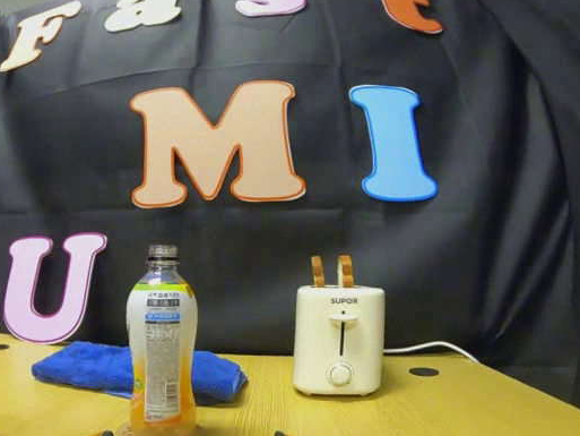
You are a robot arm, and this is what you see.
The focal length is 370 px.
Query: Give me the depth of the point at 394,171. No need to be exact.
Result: Roughly 78 centimetres.
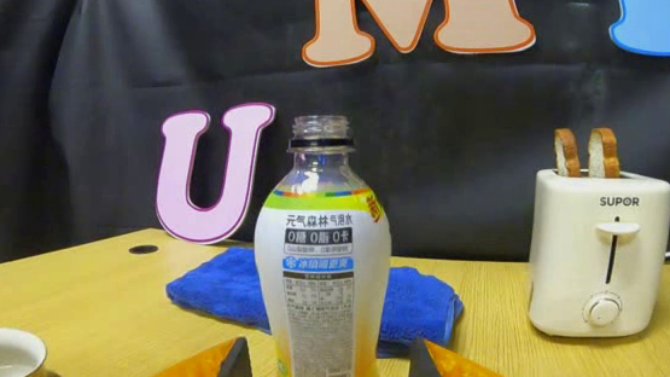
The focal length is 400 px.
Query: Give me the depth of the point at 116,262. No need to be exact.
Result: Roughly 59 centimetres.
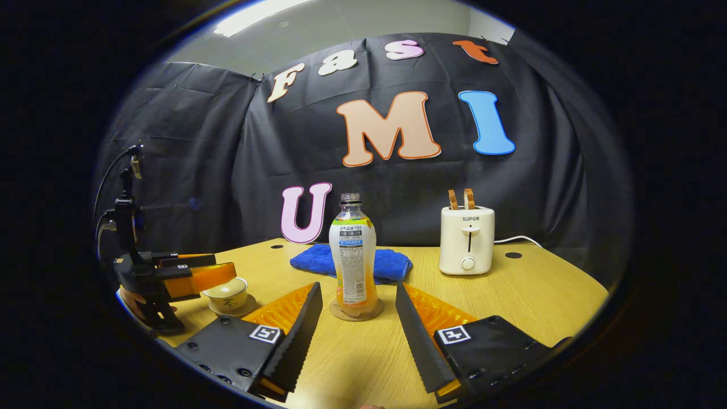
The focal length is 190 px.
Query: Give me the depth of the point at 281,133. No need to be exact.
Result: Roughly 88 centimetres.
